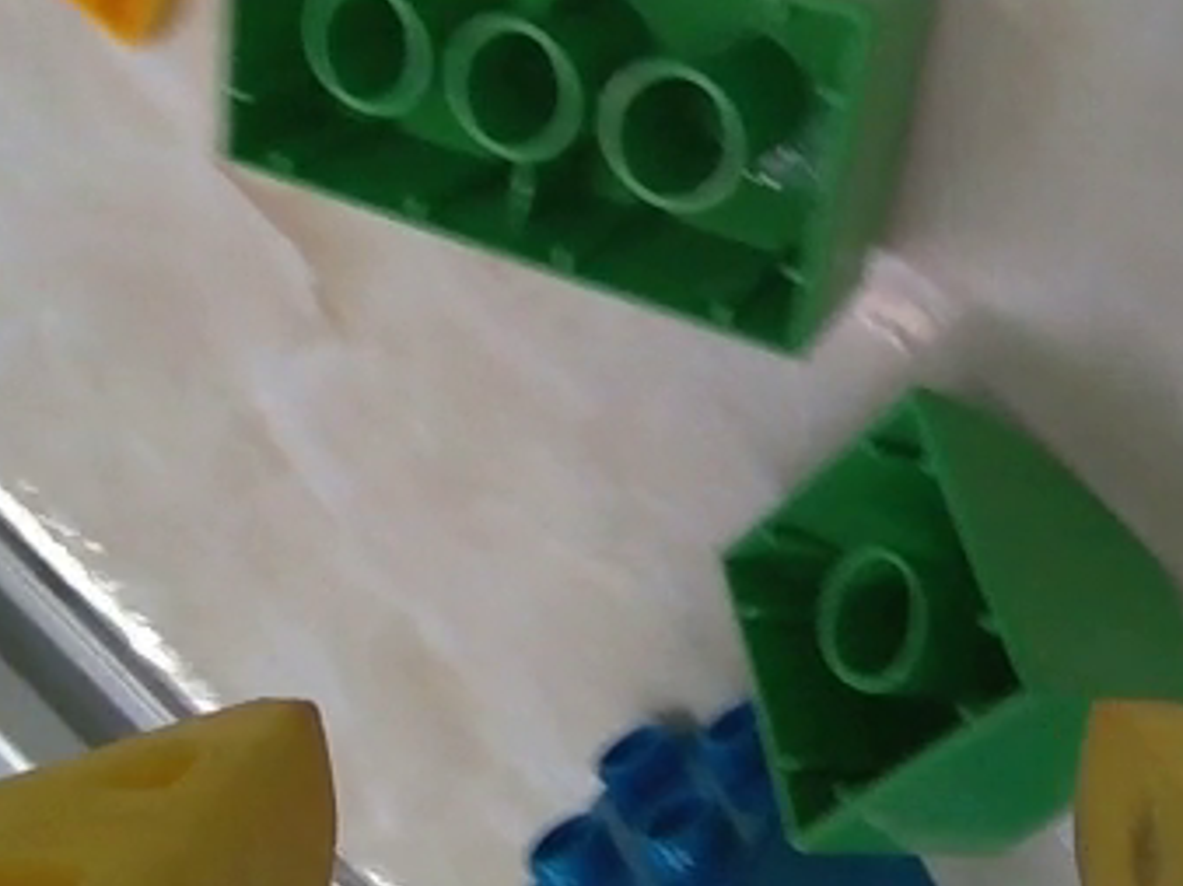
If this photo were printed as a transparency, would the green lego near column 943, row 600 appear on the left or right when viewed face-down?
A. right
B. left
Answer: B. left
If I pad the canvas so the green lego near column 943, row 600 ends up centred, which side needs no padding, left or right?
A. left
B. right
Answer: A. left
